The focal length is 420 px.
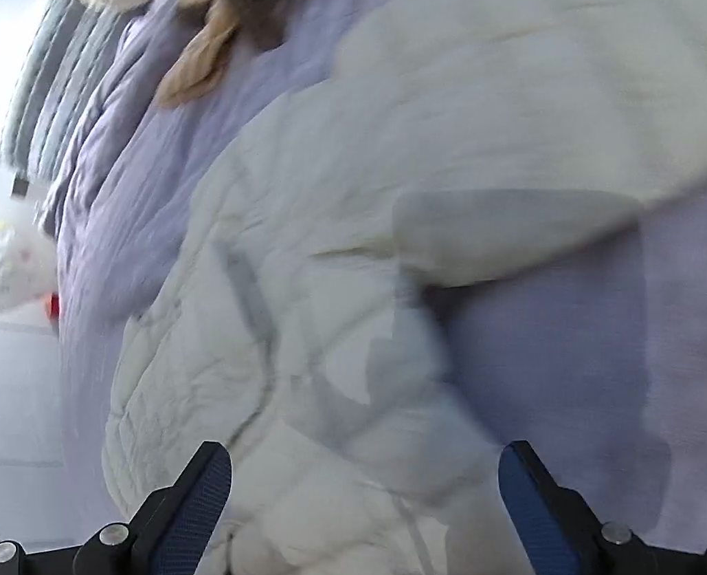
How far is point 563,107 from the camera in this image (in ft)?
0.491

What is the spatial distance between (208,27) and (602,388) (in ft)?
2.167

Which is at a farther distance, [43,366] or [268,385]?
[43,366]

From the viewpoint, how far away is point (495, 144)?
170 millimetres

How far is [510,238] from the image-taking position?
0.524ft

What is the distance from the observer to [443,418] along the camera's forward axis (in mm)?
163

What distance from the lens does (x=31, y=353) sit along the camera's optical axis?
1905mm

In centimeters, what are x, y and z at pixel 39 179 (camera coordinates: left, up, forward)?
(145.3, 55.2, 152.3)

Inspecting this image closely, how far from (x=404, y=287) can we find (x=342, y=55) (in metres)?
0.178

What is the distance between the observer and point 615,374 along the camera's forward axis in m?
0.124

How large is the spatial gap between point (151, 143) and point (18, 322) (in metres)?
2.024

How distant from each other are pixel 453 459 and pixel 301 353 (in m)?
0.105

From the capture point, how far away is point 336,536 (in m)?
0.187

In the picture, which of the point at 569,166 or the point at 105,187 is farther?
the point at 105,187

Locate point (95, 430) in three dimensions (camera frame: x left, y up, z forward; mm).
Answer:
(521, -269, 696)

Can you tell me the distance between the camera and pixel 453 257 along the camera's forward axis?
17.8 centimetres

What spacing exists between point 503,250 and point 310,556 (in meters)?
0.185

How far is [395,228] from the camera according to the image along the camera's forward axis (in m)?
0.199

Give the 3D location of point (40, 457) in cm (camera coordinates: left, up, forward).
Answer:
(161.6, -79.7, 158.1)

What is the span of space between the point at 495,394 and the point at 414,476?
0.049 m

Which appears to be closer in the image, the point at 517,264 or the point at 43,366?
the point at 517,264

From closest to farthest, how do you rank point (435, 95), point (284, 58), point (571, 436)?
point (571, 436), point (435, 95), point (284, 58)

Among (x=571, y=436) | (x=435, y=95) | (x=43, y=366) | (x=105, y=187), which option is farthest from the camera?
(x=43, y=366)
